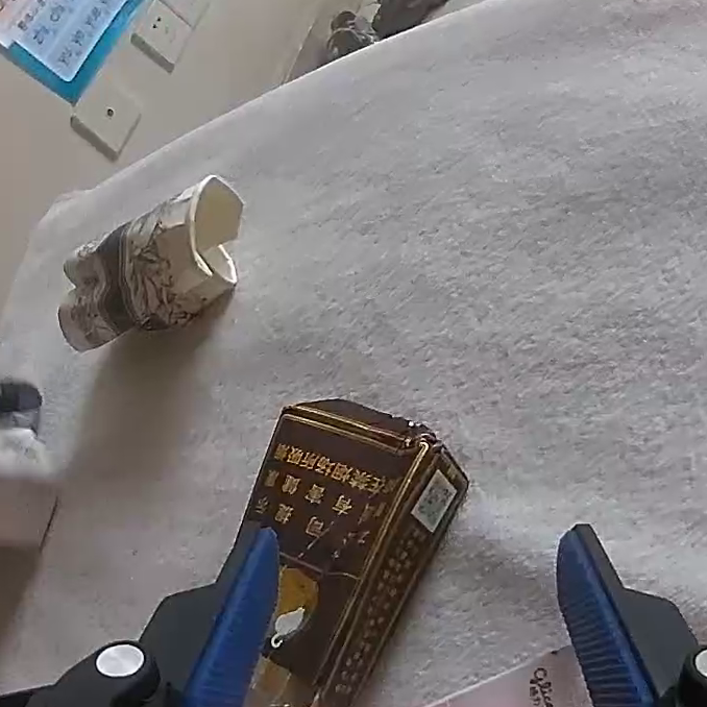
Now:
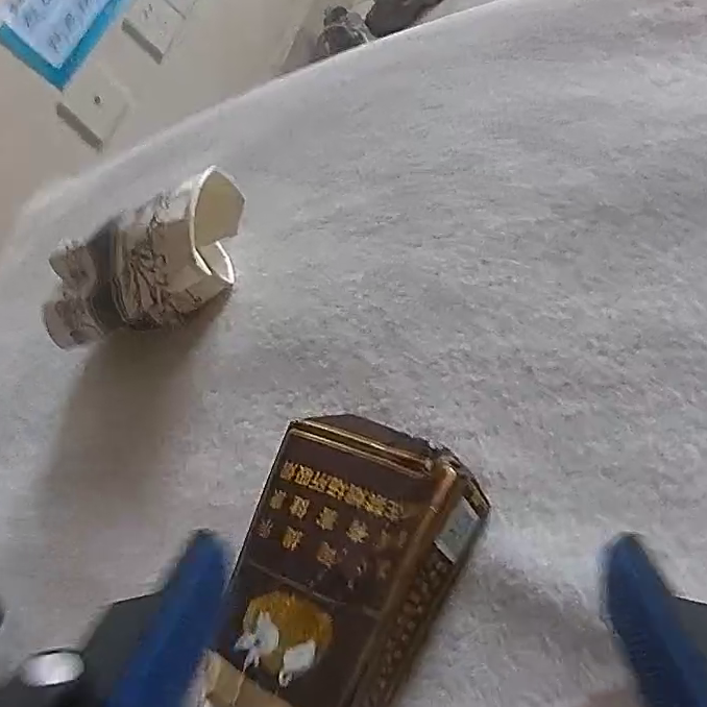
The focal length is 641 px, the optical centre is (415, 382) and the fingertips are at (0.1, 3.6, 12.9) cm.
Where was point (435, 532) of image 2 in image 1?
[411, 503]
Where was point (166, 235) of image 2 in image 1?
[168, 240]
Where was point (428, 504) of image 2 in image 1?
[405, 477]
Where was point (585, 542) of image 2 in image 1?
[558, 512]
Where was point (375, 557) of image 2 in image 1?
[359, 528]
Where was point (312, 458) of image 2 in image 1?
[302, 439]
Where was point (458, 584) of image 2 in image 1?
[438, 554]
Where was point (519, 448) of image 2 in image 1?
[497, 426]
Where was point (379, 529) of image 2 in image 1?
[363, 502]
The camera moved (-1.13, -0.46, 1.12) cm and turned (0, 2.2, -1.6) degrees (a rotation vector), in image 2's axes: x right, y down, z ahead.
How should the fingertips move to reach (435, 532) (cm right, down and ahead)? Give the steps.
Match in image 1: (411, 503)
Lens distortion: small
With the camera's turn undone = (411, 503) rotated by (0, -2.2, 1.6) degrees = (383, 503)
Shift in x = 383 - 435 = -52 px
Pixels from centre = 383 - 415 = -32 px
Depth = (focal length × move right - pixels from centre × move ahead) / shift = (641 × (-1.13) - (-32) × 1.12) / (-52) = (-724.33 - (-35.84)) / (-52) = -688.49 / (-52) = 13.2 cm
Right of the camera = (x - centre x) × depth / focal length = (435 - 415) × 13.2 / 641 = 0.4 cm
Down from the camera = (y - centre y) × depth / focal length = (532 - 382) × 13.2 / 641 = 3.1 cm
From the fingertips = (right, down, depth) - fingertips = (0.4, 3.1, 13.2) - (0.1, 3.6, 12.9) = (0.3, -0.5, 0.3) cm
Between the fingers? yes
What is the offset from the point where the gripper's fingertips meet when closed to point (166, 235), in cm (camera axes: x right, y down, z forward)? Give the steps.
Match in image 1: (168, 240)
Lens distortion: too large to triangulate
Depth by eye ≈ 19.5 cm
Right of the camera ≈ -8.2 cm
Down from the camera ≈ -4.8 cm
From the fingertips = (right, down, depth) - fingertips = (-8.2, -4.8, 19.5) - (0.1, 3.6, 12.9) = (-8.3, -8.4, 6.6) cm
Between the fingers? no
